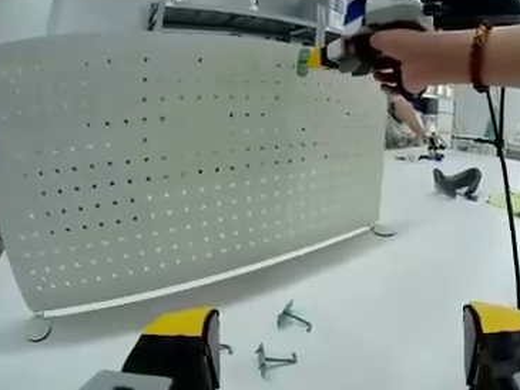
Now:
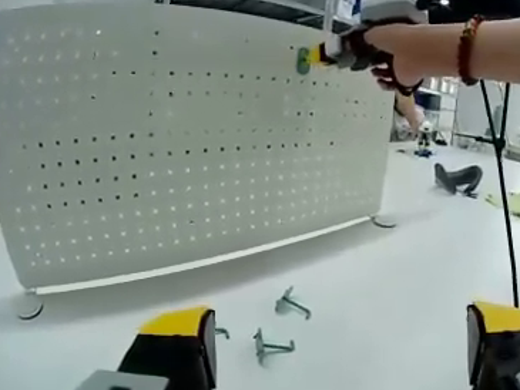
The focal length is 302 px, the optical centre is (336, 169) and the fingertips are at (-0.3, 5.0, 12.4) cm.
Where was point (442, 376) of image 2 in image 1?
[441, 381]
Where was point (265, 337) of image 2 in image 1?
[266, 351]
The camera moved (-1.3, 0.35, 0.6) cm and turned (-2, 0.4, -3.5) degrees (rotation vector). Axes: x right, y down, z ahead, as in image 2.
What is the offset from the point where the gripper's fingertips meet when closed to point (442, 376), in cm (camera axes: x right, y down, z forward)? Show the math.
Same point in image 1: (441, 381)
Lens distortion: too large to triangulate
Depth by eye ≈ 25.1 cm
Right of the camera ≈ 11.3 cm
Down from the camera ≈ 22.1 cm
From the fingertips = (right, down, depth) - fingertips = (11.3, 22.1, 25.1) - (-0.3, 5.0, 12.4) = (11.6, 17.1, 12.7) cm
Between the fingers? no
